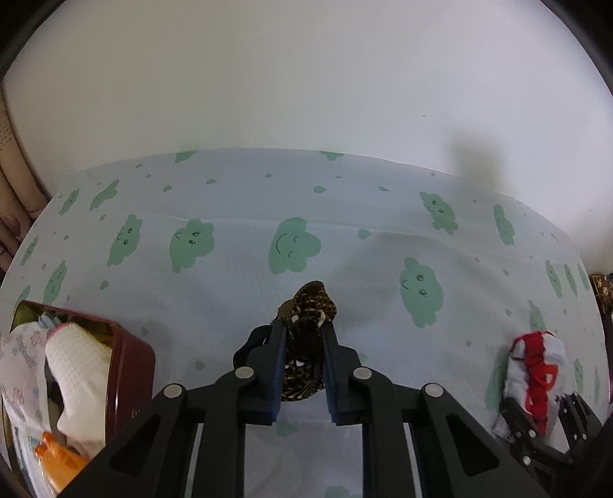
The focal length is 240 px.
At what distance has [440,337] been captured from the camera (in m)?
0.168

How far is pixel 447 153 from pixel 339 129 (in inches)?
6.38

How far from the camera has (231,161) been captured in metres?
0.280

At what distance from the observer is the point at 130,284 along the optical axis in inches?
7.05

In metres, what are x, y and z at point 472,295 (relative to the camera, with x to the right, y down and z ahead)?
(0.170, 0.031, 0.192)

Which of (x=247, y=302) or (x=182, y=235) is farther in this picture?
(x=182, y=235)

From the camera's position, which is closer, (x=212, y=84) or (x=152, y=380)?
(x=152, y=380)

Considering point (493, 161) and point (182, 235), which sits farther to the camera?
point (493, 161)

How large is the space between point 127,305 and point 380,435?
0.215 m

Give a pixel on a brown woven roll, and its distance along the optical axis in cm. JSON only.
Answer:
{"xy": [307, 337], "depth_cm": 11.1}

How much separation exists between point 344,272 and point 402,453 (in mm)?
163

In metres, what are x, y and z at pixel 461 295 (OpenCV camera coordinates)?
(0.154, 0.031, 0.191)

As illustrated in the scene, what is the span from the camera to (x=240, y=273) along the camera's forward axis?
19.3cm

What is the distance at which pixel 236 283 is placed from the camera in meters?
0.187

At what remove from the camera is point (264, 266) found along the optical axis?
0.646 feet

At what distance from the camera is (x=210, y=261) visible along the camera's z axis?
0.198 metres

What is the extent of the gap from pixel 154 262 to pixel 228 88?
223 mm

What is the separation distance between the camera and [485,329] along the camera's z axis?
17.0cm
